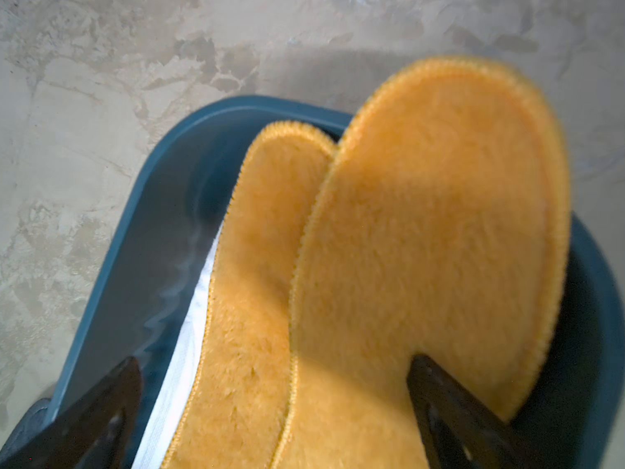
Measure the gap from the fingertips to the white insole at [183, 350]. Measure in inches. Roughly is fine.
4 in.

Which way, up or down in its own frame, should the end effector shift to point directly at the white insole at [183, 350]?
Down.

